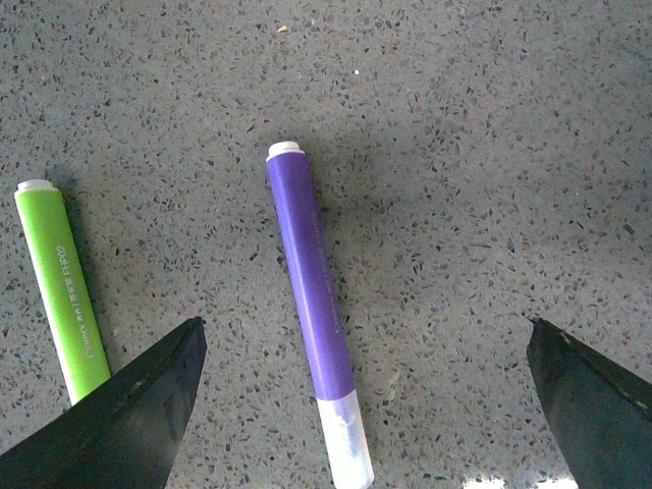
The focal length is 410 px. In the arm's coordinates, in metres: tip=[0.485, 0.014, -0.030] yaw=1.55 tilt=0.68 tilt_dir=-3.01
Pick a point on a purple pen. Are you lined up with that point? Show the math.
Purple pen: at (297, 208)
Where the gripper would land if lowered straight down: (363, 327)
Offset right in the image ≈ -0.024 m
Offset up in the image ≈ 0.043 m
Image right, in the arm's axes = (cos(yaw), sin(yaw)) = (cos(1.55), sin(1.55)) = (0.021, 1.000)
Image up, in the arm's axes = (-sin(yaw), cos(yaw)) = (-1.000, 0.021)
Move = offset right × image right + offset up × image up = -0.024 × (0.021, 1.000) + 0.043 × (-1.000, 0.021) = (-0.044, -0.023) m
Goal = tip + move = (0.485, 0.014) + (-0.044, -0.023) = (0.441, -0.009) m
Distance to move = √((-0.044)² + (-0.023)²) = 0.050 m
Lined up (within 0.02 m)? 0.050 ≥ 0.02, so no
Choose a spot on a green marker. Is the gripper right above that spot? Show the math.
Green marker: at (42, 209)
Where the gripper would land if lowered straight down: (363, 327)
Offset right in the image ≈ -0.126 m
Offset up in the image ≈ 0.042 m
Image right, in the arm's axes = (cos(yaw), sin(yaw)) = (cos(1.55), sin(1.55)) = (0.021, 1.000)
Image up, in the arm's axes = (-sin(yaw), cos(yaw)) = (-1.000, 0.021)
Move = offset right × image right + offset up × image up = -0.126 × (0.021, 1.000) + 0.042 × (-1.000, 0.021) = (-0.045, -0.125) m
Goal = tip + move = (0.485, 0.014) + (-0.045, -0.125) = (0.440, -0.111) m
Distance to move = √((-0.045)² + (-0.125)²) = 0.133 m
Lined up (within 0.02 m)? 0.133 ≥ 0.02, so no
